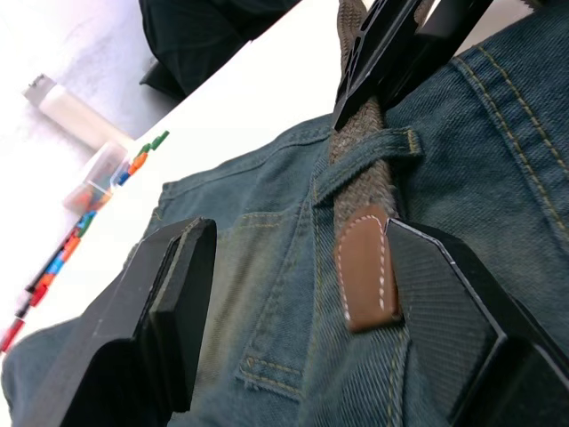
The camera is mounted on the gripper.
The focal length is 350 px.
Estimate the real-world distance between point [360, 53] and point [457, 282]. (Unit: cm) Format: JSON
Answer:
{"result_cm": 11.7}
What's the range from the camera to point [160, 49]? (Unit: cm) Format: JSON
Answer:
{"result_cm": 84.1}
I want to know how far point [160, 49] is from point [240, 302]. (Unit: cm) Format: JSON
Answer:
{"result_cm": 83.4}
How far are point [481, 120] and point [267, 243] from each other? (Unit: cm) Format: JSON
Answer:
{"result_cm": 12.6}
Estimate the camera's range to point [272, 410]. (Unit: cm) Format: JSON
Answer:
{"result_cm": 13.0}
